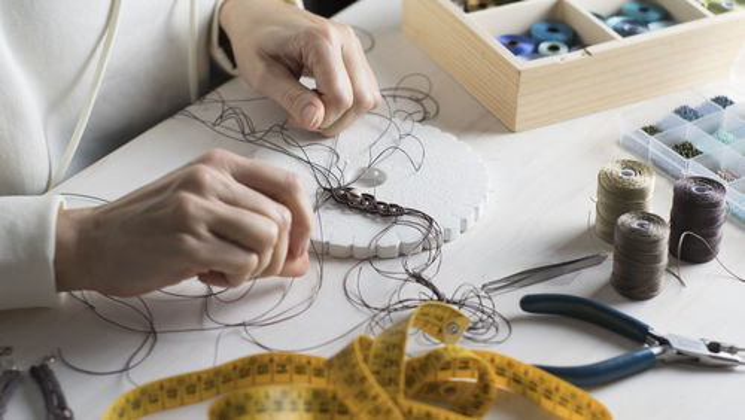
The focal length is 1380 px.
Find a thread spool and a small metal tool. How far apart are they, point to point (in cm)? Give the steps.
Thread spool: at (639, 255), depth ≈ 82.1 cm
Small metal tool: at (541, 273), depth ≈ 85.6 cm
Offset across the image ≈ 5.6 cm
Depth offset = 85.6 - 82.1 = 3.5 cm
Total distance = sqrt(offset across the image^2 + depth offset^2) = sqrt(5.6^2 + 3.5^2) = 6.6 cm
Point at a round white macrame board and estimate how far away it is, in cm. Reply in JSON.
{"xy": [401, 186], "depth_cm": 92.1}
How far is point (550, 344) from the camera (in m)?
0.808
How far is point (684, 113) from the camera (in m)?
0.983
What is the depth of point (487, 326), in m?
0.822
